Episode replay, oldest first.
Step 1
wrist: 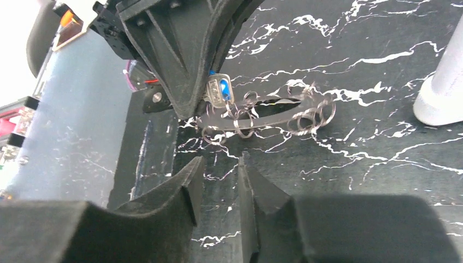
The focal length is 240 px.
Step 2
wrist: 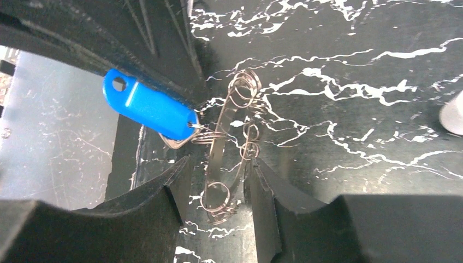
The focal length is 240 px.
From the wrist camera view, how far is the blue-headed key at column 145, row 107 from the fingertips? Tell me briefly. About 6.2 cm.
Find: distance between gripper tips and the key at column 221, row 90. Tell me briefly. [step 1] It measures 5.2 cm.
